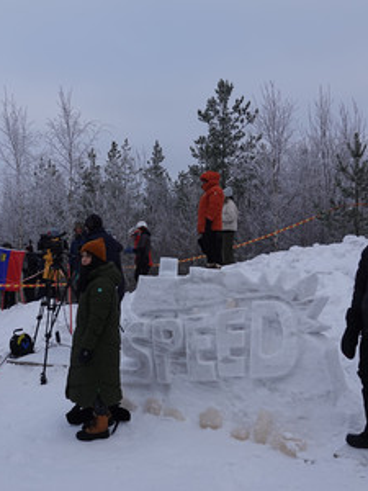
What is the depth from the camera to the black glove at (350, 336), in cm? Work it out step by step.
Edge pixels: (355, 310), (346, 358)
True size across the view ≈ 33.9 cm
Size in the image = sqrt((355 - 346)^2 + (358 - 310)^2) = 49 px
Focal length ≈ 550 px
Distance = focal length * true size / size in the image = 550 * 33.9 / 49 = 380.5 cm
